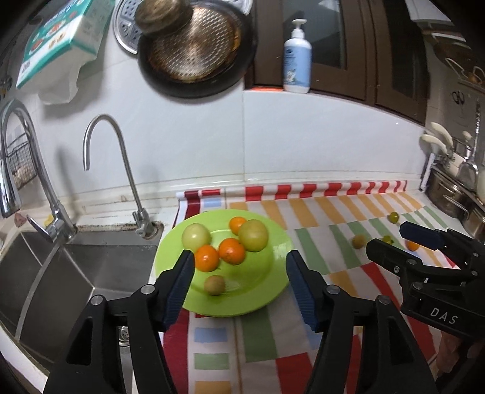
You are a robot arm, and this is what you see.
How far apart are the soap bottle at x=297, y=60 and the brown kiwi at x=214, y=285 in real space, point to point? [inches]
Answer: Looks like 17.4 in.
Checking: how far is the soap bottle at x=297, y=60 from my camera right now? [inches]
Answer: Depth: 11.4 in.
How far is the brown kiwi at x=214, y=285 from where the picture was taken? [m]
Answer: It's about 0.225 m away.
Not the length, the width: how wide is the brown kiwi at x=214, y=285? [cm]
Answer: Around 2.8 cm, I'd say.
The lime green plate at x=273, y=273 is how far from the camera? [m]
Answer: It's 0.255 m away.
